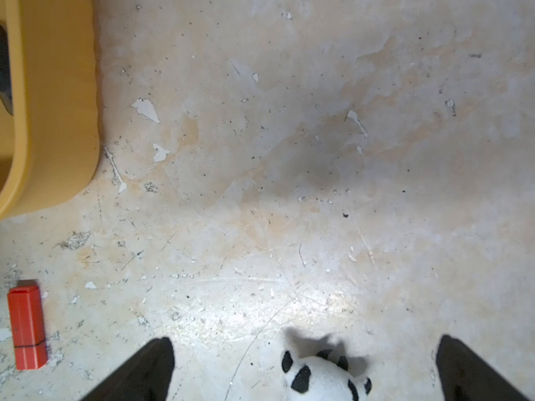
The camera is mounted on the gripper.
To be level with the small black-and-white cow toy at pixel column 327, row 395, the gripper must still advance 4 cm.
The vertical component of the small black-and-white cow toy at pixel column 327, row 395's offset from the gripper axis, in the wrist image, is 10 cm down.
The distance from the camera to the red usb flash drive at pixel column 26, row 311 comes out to 19 cm.
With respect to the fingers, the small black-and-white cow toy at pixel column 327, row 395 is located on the right.
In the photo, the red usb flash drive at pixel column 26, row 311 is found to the left of the gripper.
